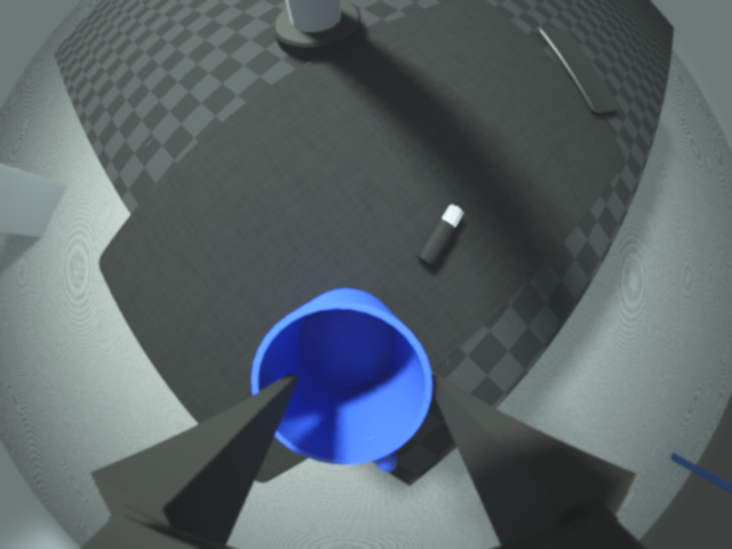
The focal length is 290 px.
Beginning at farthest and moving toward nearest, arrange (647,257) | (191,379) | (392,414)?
(647,257)
(191,379)
(392,414)

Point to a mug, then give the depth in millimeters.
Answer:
[347,380], 220 millimeters

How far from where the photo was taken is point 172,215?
218 mm

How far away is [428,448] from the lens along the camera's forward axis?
0.23m

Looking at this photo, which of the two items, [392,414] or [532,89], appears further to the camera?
[532,89]

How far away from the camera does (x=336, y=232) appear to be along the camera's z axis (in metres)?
0.22

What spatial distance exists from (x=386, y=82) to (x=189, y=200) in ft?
0.69

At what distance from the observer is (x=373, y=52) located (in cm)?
22.5

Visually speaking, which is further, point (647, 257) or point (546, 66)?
point (647, 257)

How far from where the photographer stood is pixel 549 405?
104.1 cm

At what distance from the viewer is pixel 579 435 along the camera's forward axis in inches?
41.39

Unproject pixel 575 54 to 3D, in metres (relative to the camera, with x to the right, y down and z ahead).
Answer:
(0.279, -0.293, 0.227)

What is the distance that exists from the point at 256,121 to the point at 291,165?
0.06 m

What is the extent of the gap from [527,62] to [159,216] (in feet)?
1.41

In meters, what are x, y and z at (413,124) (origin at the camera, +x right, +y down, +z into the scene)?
(0.042, -0.132, 0.227)

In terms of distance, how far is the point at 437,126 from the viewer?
22.7 cm

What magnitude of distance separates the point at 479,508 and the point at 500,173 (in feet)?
5.15

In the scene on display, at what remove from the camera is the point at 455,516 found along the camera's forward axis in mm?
1026
